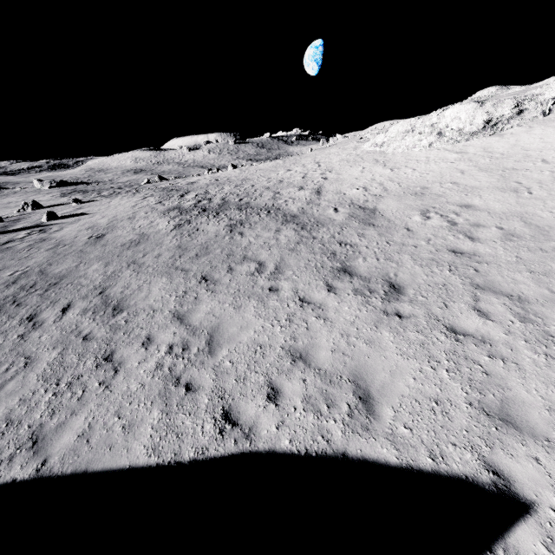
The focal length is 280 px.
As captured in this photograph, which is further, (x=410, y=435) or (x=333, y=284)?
(x=333, y=284)

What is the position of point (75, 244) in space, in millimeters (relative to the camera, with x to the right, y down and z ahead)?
(-11074, -1834, 15242)

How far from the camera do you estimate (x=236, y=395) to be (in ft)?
20.5

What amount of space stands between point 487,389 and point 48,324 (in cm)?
1222

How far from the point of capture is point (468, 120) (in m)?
18.7

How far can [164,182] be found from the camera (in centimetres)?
5134

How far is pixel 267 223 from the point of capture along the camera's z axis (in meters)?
15.0

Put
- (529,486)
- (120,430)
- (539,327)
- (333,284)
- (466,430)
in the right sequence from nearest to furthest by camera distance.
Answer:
(529,486) → (466,430) → (120,430) → (539,327) → (333,284)

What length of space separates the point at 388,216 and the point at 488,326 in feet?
25.2

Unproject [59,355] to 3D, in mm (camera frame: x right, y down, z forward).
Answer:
(-6137, 2184, 7809)

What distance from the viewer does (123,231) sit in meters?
16.5

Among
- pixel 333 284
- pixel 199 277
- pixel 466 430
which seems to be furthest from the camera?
pixel 199 277

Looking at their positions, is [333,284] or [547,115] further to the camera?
[547,115]

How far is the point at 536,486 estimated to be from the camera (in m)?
4.27

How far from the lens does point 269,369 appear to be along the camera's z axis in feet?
22.1

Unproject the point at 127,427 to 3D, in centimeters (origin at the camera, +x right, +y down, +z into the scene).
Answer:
(-318, 318, 586)

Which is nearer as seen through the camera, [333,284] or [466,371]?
[466,371]

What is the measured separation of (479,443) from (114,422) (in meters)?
7.16

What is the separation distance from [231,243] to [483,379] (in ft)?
35.1

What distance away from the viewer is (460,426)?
16.9ft

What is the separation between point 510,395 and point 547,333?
89.4 inches

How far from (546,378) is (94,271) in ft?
48.8

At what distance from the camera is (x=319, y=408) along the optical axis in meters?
5.79
